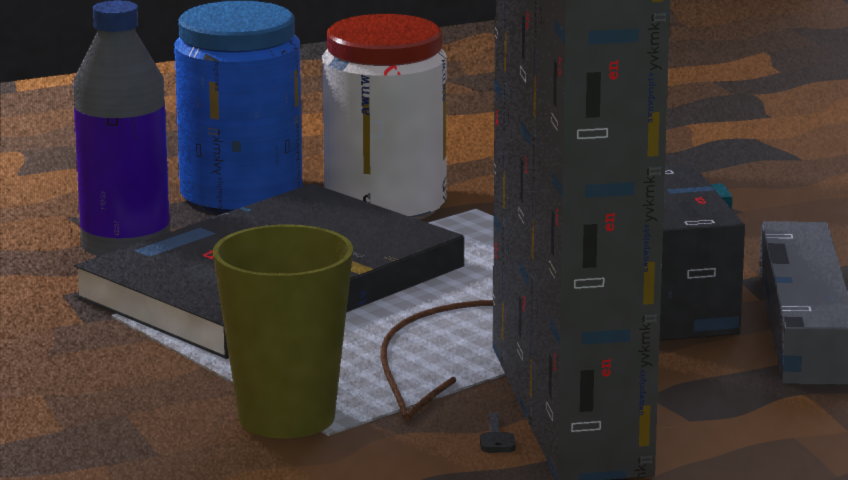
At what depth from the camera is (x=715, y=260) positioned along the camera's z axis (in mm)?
1703

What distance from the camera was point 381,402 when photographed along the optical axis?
163.0 cm

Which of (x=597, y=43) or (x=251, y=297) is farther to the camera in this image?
(x=251, y=297)

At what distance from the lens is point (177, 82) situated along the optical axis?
6.315 ft

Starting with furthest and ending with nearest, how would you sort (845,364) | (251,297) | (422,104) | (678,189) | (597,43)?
(422,104), (678,189), (845,364), (251,297), (597,43)

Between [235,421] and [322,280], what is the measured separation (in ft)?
0.39

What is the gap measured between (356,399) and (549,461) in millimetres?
147

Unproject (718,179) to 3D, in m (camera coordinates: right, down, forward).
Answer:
(0.218, -0.045, 2.001)

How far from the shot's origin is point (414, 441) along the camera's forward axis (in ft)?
5.19

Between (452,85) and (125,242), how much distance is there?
1.465ft

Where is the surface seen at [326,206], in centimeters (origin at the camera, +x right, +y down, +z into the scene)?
(-6.8, -2.3, 188.1)

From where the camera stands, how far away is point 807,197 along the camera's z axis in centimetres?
196.5

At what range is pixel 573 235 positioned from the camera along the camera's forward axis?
1.47 m

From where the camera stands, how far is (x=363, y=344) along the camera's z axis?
67.40 inches

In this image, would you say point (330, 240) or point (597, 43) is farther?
point (330, 240)

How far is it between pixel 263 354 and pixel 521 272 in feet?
0.53

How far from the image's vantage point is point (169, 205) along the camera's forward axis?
195.2 centimetres

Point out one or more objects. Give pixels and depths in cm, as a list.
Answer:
- cup (284, 324): 154.8 cm
- box (805, 302): 168.0 cm
